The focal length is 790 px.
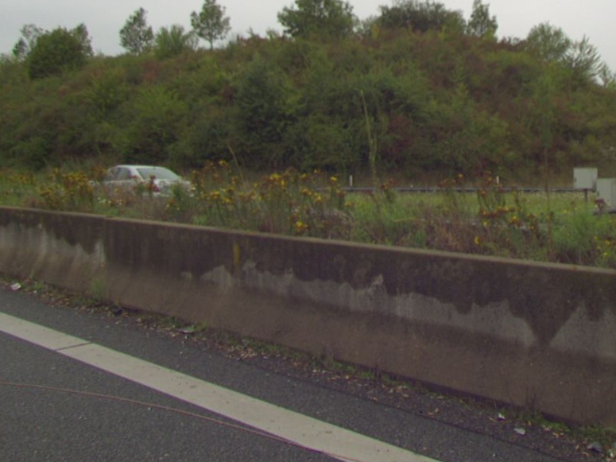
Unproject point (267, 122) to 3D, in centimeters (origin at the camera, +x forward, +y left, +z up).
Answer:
(5816, 298, 774)

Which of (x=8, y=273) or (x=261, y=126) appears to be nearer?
(x=8, y=273)

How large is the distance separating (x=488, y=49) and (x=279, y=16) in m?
20.4

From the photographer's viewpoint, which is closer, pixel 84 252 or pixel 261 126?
pixel 84 252

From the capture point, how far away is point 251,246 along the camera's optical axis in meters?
6.42

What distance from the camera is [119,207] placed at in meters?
10.1

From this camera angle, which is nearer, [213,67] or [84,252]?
[84,252]

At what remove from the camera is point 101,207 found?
373 inches

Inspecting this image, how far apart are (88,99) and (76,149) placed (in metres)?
7.69

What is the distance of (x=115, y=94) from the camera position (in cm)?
6921

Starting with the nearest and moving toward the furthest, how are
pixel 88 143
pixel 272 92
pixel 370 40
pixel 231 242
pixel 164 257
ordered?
pixel 231 242 → pixel 164 257 → pixel 272 92 → pixel 88 143 → pixel 370 40

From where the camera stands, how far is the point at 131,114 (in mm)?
65832

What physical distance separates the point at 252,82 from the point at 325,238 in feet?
171

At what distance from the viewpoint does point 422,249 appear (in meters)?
6.00

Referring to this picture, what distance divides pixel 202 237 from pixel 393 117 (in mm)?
51846

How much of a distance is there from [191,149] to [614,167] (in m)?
32.8

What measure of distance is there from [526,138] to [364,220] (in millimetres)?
56137

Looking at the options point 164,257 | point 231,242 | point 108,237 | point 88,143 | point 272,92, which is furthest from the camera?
point 88,143

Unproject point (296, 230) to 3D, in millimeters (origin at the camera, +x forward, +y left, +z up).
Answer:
(6308, 84, 10)

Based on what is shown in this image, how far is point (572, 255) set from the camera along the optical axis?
224 inches

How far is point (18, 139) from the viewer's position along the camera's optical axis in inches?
2930

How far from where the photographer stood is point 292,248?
6020 mm

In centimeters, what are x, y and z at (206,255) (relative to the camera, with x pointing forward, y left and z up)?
(686, 85, -19)
